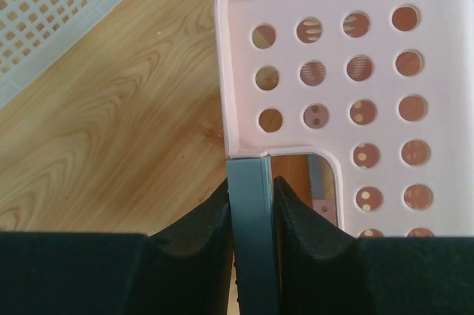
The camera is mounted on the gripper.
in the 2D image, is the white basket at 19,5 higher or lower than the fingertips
higher
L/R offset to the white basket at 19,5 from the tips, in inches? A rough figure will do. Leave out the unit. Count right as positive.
-7
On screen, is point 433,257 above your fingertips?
no
